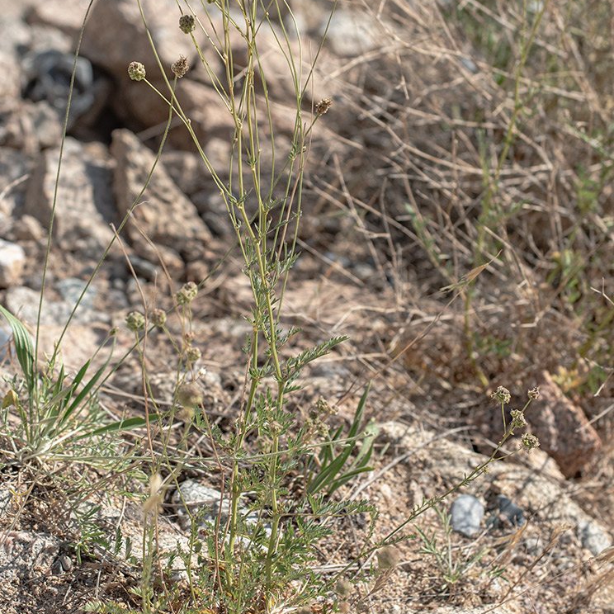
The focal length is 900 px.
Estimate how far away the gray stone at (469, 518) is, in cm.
227.5
